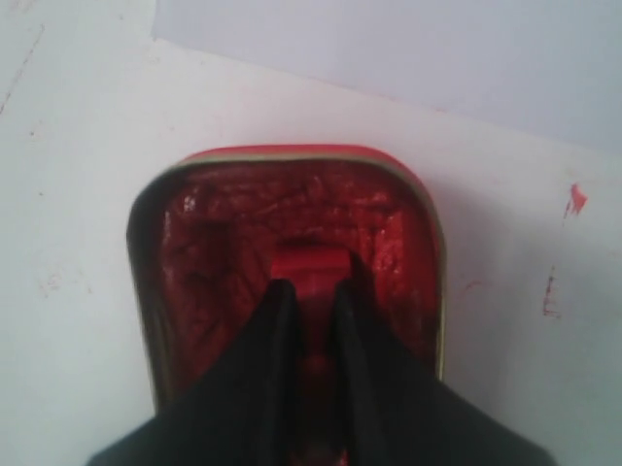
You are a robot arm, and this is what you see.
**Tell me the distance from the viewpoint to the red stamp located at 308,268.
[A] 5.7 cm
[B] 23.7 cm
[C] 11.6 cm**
C

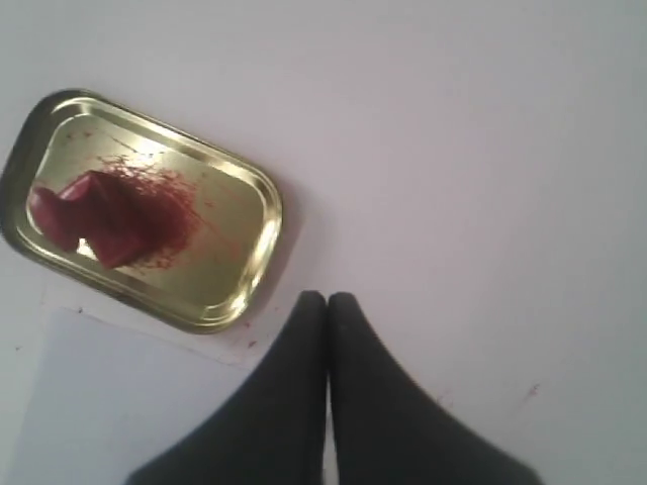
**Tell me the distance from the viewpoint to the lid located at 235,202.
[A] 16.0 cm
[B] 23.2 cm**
B

